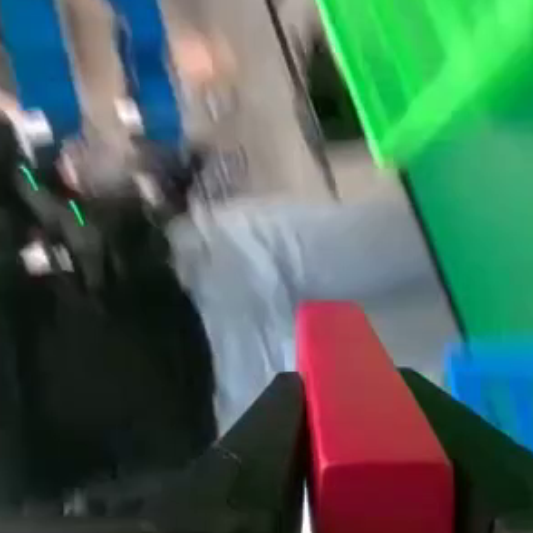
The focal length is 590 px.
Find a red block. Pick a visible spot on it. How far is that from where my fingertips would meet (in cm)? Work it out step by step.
Where the fingertips would meet: pixel (337, 396), depth ~ 10.9 cm
Red block: pixel (383, 475), depth ~ 6.5 cm
Ahead = object depth - fingertip depth = 6.5 - 10.9 = -4.4 cm
Right of the fingertips ~ 0.1 cm
Down from the fingertips ~ 0.2 cm
Distance = sqrt(ahead**2 + right**2 + down**2) = sqrt((-4.4)**2 + 0.1**2 + 0.2**2) = 4.4 cm
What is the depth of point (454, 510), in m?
0.066
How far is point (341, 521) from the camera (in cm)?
6.7
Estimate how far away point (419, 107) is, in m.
0.281
